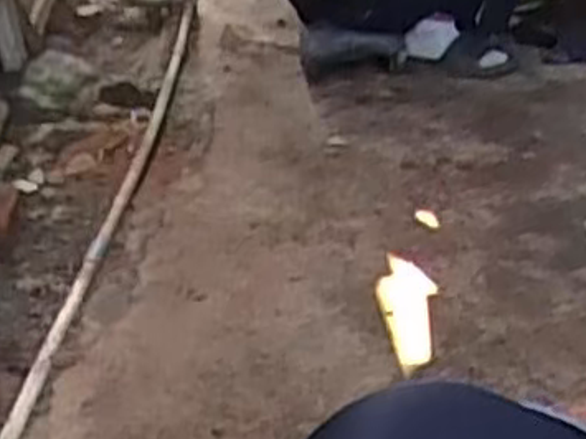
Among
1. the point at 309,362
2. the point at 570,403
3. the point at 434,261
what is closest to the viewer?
the point at 570,403

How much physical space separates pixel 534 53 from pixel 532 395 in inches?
37.42

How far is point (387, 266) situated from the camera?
143.1 centimetres

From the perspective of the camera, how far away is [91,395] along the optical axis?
1.268 m

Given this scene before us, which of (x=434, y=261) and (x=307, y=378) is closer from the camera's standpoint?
(x=307, y=378)

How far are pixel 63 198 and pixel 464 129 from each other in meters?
0.660

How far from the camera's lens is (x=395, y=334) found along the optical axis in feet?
4.285

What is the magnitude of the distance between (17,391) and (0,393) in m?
0.019

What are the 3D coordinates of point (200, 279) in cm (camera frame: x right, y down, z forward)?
(-12.4, 8.1, 146.4)

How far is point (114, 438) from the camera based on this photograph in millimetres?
1204

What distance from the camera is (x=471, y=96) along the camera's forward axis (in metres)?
1.891

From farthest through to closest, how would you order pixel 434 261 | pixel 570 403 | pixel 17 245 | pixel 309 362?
pixel 17 245 → pixel 434 261 → pixel 309 362 → pixel 570 403

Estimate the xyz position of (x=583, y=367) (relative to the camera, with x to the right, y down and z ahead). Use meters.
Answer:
(0.326, 0.166, 1.183)

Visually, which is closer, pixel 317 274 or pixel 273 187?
pixel 317 274

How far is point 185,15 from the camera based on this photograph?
7.831 ft

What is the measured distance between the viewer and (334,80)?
193.5 centimetres

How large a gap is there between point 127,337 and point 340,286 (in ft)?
0.911

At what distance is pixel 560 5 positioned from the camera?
2.064m

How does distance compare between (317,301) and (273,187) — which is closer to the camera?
(317,301)

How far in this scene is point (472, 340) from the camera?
4.154ft

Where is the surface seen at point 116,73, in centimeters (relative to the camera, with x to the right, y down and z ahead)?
(-35.2, -29.2, 217.9)

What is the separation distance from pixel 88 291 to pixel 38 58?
722mm

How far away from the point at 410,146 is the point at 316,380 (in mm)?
630
